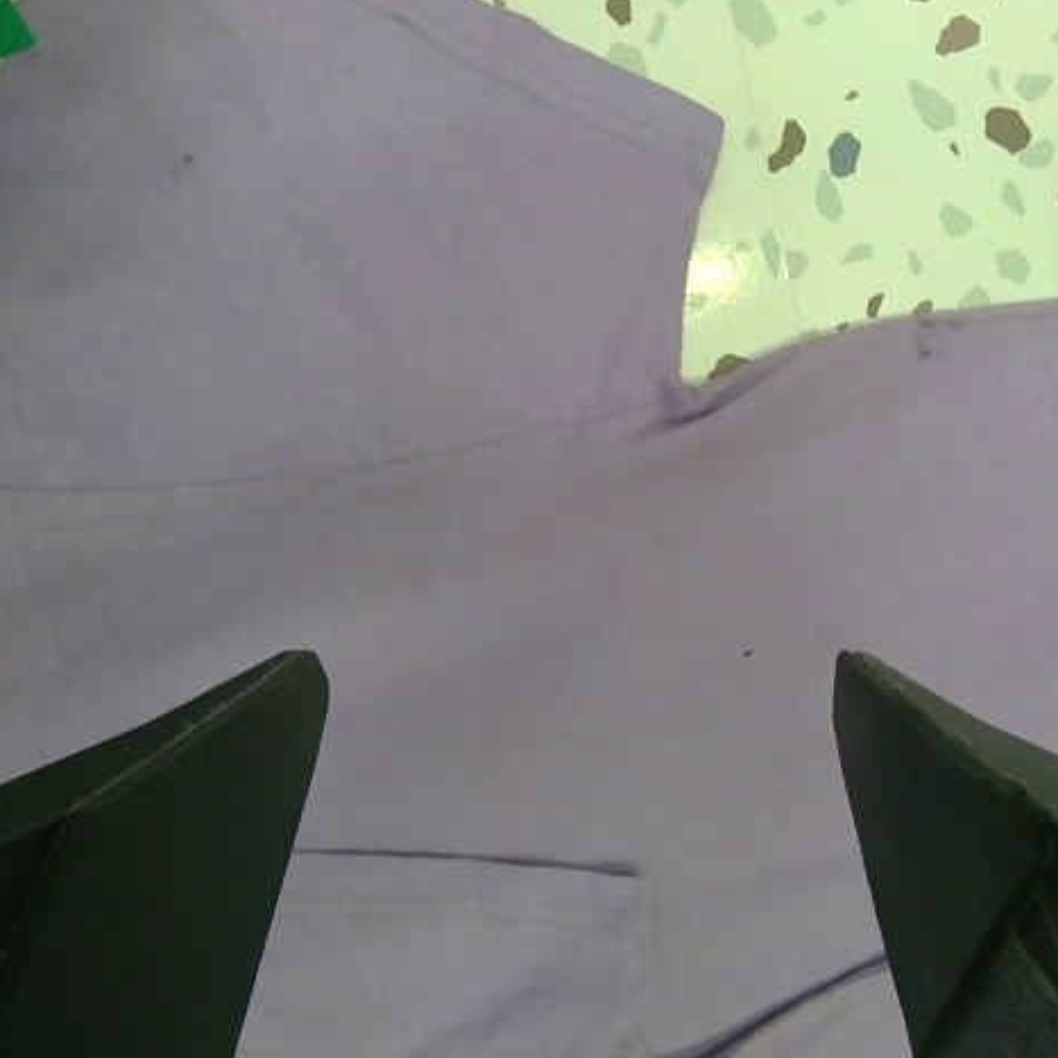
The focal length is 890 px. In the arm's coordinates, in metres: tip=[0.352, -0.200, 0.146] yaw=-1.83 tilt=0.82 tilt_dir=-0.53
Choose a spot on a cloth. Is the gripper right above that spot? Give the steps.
Cloth: pixel (304, 361)
Spot straight below the gripper: (471, 573)
Error right in the picture ≈ -0.048 m
Error up in the picture ≈ 0.064 m
Picture right, in the arm's axes = (cos(yaw), sin(yaw)) = (cos(-1.83), sin(-1.83)) = (-0.256, -0.967)
Picture up, in the arm's axes = (-sin(yaw), cos(yaw)) = (0.967, -0.256)
Move = error right × picture right + error up × picture up = -0.048 × (-0.256, -0.967) + 0.064 × (0.967, -0.256) = (0.074, 0.030) m
Goal = tip + move = (0.352, -0.200) + (0.074, 0.030) = (0.426, -0.170) m
Distance to move = √(0.074² + 0.030²) = 0.080 m
Lined up (within 0.02 m)? 0.080 ≥ 0.02, so no
